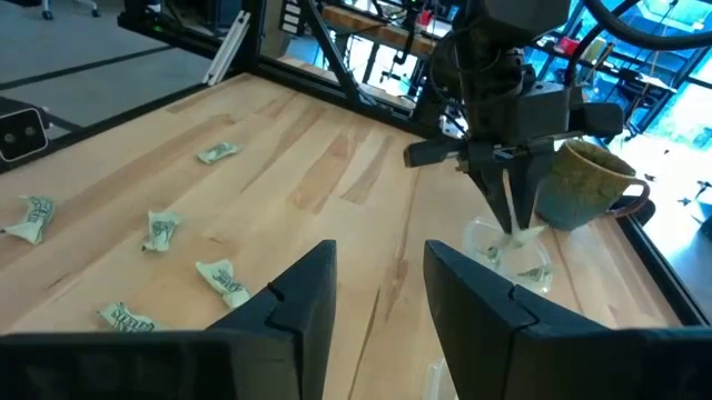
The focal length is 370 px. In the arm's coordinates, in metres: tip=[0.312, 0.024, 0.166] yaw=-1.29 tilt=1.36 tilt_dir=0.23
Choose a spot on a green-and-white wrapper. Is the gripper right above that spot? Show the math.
Green-and-white wrapper: at (28, 229)
Spot straight below the gripper: below the picture
Gap right in the picture ≈ -0.235 m
Gap up in the picture ≈ 0.140 m
Picture right, in the arm's axes = (cos(yaw), sin(yaw)) = (cos(-1.29), sin(-1.29)) = (0.277, -0.961)
Picture up, in the arm's axes = (-sin(yaw), cos(yaw)) = (0.961, 0.277)
Move = gap right * picture right + gap up * picture up = -0.235 * (0.277, -0.961) + 0.140 * (0.961, 0.277) = (0.069, 0.265) m
Target = tip + move = (0.312, 0.024) + (0.069, 0.265) = (0.381, 0.289) m
Distance to move = sqrt(0.069^2 + 0.265^2) = 0.274 m
Lined up (within 0.02 m)? 0.274 >= 0.02, so no
